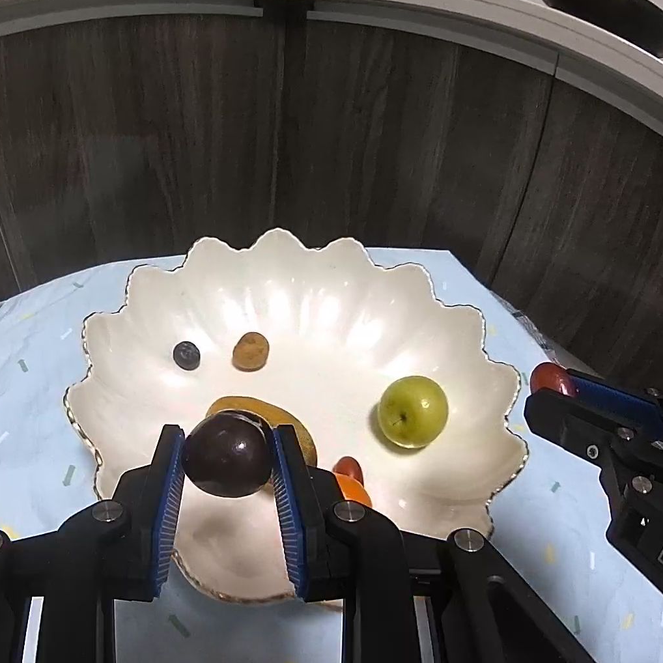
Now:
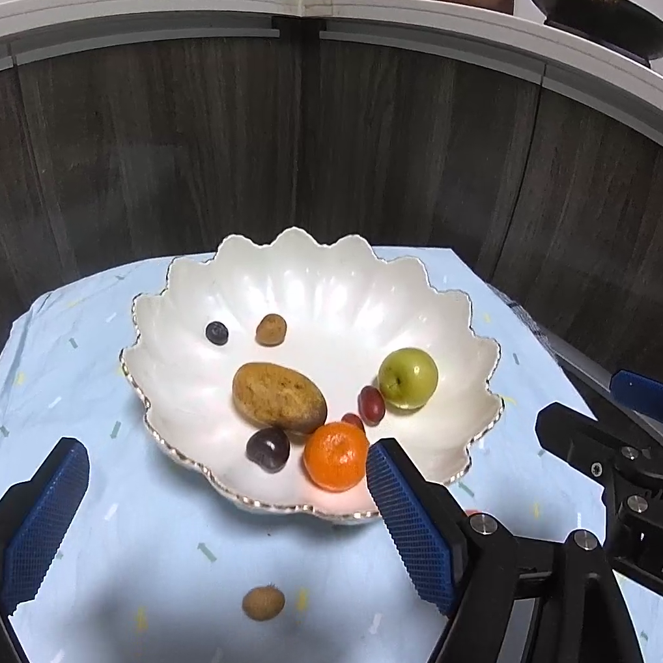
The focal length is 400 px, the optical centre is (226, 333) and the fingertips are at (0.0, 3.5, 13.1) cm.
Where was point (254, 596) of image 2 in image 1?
out of view
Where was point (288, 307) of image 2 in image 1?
[270, 322]
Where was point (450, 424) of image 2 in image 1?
[464, 470]
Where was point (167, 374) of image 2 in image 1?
[125, 409]
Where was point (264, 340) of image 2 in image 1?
[242, 364]
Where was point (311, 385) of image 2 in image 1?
[297, 424]
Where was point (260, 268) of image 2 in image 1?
[237, 276]
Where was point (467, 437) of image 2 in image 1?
[487, 488]
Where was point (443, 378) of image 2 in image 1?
[454, 411]
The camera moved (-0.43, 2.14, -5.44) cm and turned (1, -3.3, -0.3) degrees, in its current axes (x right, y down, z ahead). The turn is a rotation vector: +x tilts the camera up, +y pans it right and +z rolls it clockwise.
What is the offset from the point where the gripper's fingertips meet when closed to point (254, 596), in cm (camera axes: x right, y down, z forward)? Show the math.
Match in image 1: out of view, so can't triangulate
Depth ≈ 18.9 cm
Right of the camera ≈ 1.6 cm
Down from the camera ≈ 14.8 cm
Offset = (right, down, depth) - fingertips = (1.6, 14.8, 18.9) - (0.0, 3.5, 13.1) = (1.6, 11.3, 5.8) cm
Between the fingers? no
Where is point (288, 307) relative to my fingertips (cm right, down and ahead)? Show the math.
Match in image 1: (270, 322)
Lens distortion: small
With the camera's turn undone = (270, 322) rotated by (-1, 3.3, 0.3) degrees = (294, 329)
Disparity in y = 329 - 307 = 22 px
Pixels from centre = 329 - 333 = -4 px
Depth = (focal length * move down - pixels from centre * move ahead) / disparity = (400 * 2.14 - (-4) * (-5.44)) / 22 = (856 - 21.76) / 22 = 834.24 / 22 = 37.9 cm
Right of the camera = (x - centre x) * depth / focal length = (288 - 226) * 37.9 / 400 = 5.9 cm
Down from the camera = (y - centre y) * depth / focal length = (307 - 333) * 37.9 / 400 = -2.5 cm
Offset = (right, down, depth) - fingertips = (5.9, -2.5, 37.9) - (0.0, 3.5, 13.1) = (5.9, -6.0, 24.8) cm
Between the fingers? no
